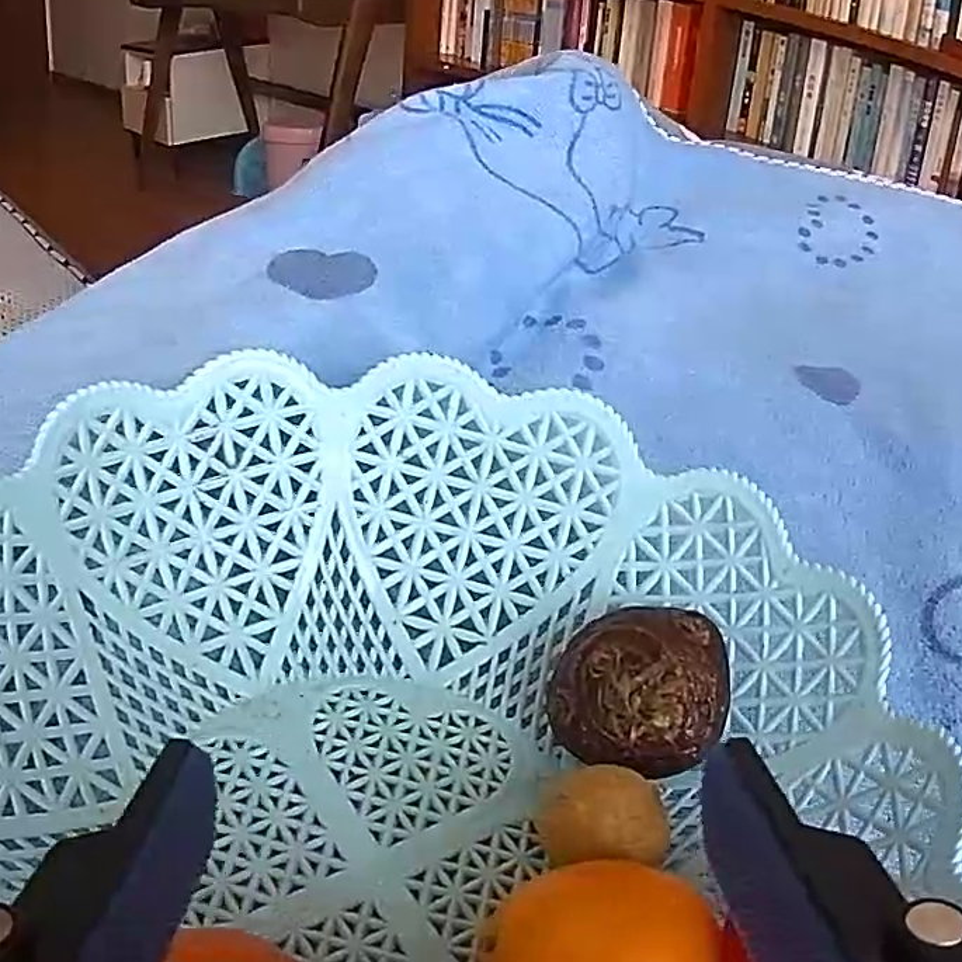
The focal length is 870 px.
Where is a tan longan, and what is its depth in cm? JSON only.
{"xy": [603, 816], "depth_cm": 16.2}
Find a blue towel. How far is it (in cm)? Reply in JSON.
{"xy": [954, 402], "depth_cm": 32.8}
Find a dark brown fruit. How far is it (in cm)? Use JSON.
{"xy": [638, 690], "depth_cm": 17.6}
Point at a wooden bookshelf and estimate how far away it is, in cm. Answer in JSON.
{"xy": [884, 9], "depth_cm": 104.3}
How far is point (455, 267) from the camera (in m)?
0.291
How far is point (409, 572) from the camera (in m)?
0.215
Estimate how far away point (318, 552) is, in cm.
21.1
